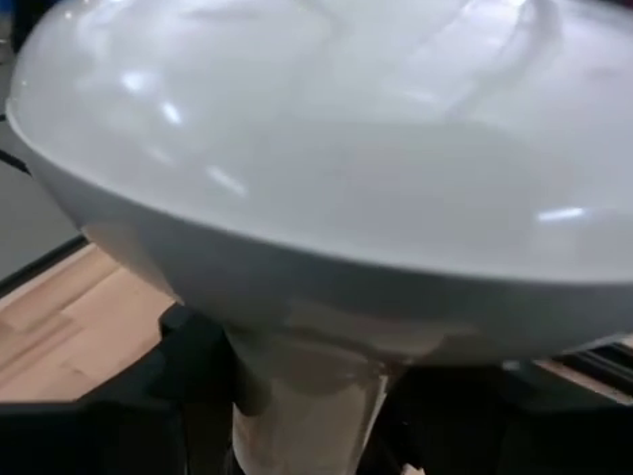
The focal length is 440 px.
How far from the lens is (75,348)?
371mm

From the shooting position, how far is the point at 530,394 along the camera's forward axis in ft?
0.21

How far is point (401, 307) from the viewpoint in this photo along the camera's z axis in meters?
0.06

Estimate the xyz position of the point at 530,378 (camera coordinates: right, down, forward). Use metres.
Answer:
(0.032, 0.021, 0.069)

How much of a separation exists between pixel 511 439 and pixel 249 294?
4.0cm

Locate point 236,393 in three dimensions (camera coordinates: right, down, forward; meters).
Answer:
(-0.017, 0.032, 0.088)

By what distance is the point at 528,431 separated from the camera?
0.06 metres

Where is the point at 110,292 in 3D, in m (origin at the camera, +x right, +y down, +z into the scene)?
(-0.217, 0.058, 0.437)

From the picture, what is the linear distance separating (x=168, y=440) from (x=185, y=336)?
0.03m

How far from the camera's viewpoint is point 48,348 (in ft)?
1.19

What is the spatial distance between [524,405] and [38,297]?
0.46m

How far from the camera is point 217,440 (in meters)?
0.08

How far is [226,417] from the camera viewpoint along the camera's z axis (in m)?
0.08

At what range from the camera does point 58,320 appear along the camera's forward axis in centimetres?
38.9

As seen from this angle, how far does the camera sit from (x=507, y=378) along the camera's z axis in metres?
0.07

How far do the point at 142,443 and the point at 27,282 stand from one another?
46.4cm
